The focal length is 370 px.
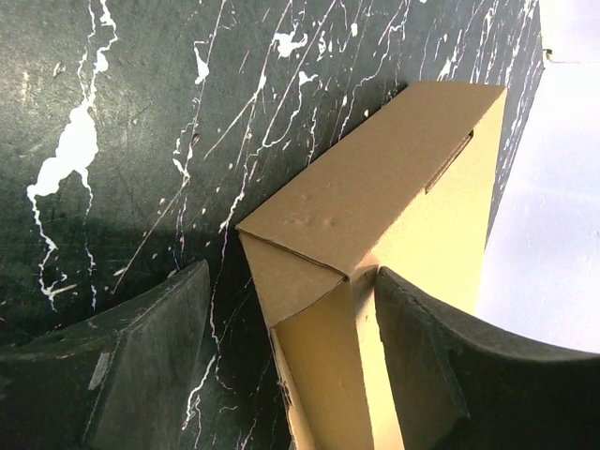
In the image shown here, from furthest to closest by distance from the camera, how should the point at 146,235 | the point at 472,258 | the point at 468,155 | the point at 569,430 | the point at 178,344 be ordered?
the point at 472,258 → the point at 468,155 → the point at 146,235 → the point at 178,344 → the point at 569,430

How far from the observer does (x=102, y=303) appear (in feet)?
0.407

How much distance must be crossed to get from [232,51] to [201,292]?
0.091 meters

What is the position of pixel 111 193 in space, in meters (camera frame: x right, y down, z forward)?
(-0.058, -0.011, 0.116)

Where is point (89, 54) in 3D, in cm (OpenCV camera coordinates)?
(-5.7, -4.8, 10.1)

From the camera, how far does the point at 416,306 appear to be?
0.322 feet

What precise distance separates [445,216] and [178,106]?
5.53 inches

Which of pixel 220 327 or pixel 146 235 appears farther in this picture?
pixel 220 327

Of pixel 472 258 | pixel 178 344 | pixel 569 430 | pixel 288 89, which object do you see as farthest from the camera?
pixel 472 258

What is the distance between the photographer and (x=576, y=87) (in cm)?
66.6

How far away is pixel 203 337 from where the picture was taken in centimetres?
16.7

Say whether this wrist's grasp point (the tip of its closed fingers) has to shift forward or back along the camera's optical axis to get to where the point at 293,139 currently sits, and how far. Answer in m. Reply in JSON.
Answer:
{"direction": "forward", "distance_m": 0.029}

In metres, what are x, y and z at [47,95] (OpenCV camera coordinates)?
(-0.065, -0.035, 0.096)

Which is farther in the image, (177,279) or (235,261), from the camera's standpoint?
(235,261)

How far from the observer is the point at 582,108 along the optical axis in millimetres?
656

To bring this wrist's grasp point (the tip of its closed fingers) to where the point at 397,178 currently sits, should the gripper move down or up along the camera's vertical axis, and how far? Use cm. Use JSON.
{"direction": "up", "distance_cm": 4.1}

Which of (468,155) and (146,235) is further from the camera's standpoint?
(468,155)

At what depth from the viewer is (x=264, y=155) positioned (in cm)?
16.6

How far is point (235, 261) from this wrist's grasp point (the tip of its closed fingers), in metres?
0.032

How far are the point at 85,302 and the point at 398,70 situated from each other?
225mm

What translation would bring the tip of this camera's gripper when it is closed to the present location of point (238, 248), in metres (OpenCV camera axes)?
(-0.023, -0.009, 0.020)

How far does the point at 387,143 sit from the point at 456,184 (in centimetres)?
4.1

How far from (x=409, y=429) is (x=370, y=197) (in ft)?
0.296

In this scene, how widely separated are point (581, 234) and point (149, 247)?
75.3cm

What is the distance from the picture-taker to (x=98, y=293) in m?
0.122

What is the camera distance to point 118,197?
0.389ft

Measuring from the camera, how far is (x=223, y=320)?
0.174 m
